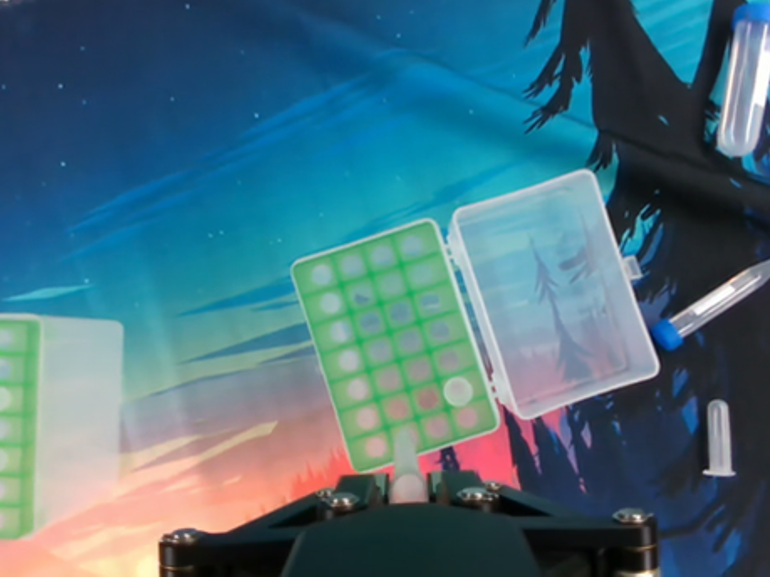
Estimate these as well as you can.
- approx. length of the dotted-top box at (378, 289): 12 centimetres.
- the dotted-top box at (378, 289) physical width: 8 centimetres.
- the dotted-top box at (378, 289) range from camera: 42 centimetres.
